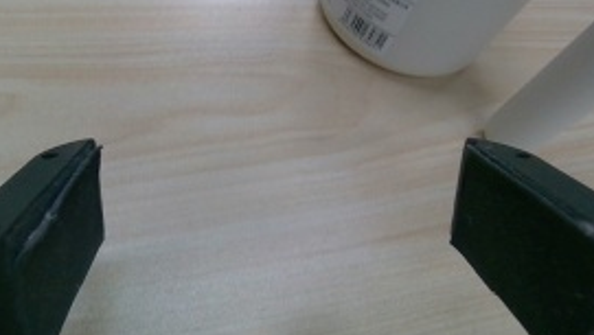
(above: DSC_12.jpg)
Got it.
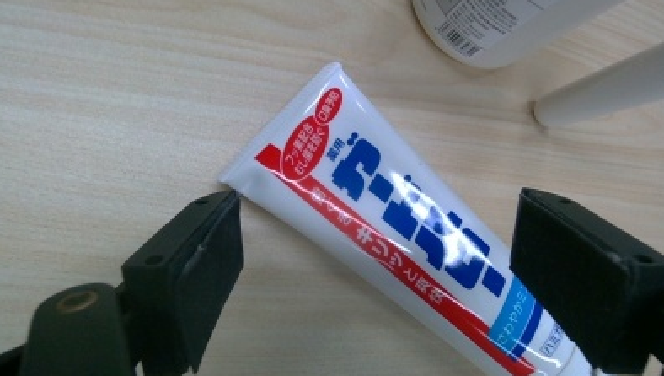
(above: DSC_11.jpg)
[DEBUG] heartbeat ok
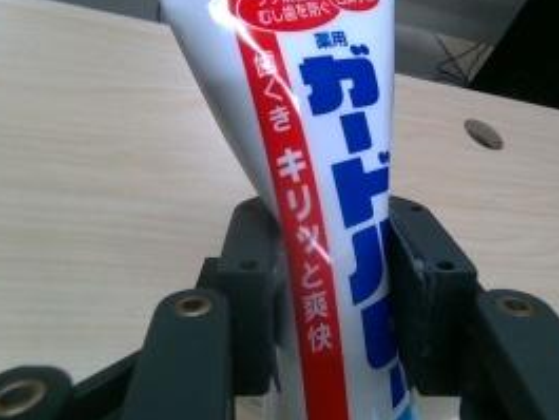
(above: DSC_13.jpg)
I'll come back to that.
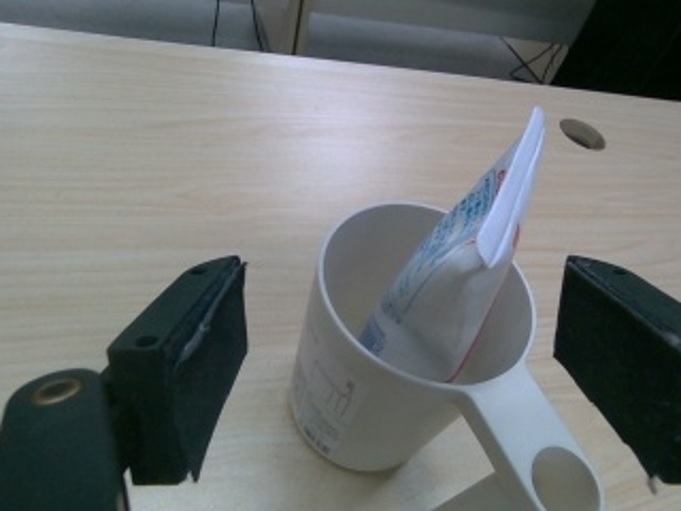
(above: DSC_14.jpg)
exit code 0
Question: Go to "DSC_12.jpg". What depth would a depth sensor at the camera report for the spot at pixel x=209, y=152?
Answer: 14.7 centimetres

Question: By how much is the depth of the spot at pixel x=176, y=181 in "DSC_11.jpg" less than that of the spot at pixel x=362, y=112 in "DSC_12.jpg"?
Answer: 4.7 centimetres

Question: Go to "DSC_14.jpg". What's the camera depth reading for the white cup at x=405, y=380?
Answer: 12.9 centimetres

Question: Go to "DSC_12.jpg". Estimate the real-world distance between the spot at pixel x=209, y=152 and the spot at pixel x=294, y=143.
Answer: 2.9 centimetres

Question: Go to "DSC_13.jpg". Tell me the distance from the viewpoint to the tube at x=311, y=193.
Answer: 8.5 centimetres

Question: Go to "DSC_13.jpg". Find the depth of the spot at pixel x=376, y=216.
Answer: 8.9 centimetres

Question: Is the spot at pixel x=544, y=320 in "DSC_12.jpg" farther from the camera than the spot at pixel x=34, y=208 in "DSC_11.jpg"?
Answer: no

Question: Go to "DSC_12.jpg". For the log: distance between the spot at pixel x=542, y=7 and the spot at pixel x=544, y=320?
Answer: 21.1 centimetres

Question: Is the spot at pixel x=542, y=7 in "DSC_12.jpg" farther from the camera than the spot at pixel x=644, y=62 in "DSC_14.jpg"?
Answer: no

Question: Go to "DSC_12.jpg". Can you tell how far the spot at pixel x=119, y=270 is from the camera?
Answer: 12.2 centimetres

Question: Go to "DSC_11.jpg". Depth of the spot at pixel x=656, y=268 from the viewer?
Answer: 5.9 centimetres

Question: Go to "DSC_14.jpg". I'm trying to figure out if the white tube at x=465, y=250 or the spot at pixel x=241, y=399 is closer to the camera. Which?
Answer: the white tube at x=465, y=250

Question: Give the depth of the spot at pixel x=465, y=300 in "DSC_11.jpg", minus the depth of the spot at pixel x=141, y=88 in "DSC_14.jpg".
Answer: -20.8 centimetres

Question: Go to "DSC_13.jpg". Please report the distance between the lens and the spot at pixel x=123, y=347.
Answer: 23.7 centimetres

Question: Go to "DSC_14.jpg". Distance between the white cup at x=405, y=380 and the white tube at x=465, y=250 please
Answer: 4.7 centimetres

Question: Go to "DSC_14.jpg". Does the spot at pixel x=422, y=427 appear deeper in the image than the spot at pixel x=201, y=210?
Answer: no

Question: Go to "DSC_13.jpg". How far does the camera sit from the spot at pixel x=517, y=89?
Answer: 144.1 centimetres

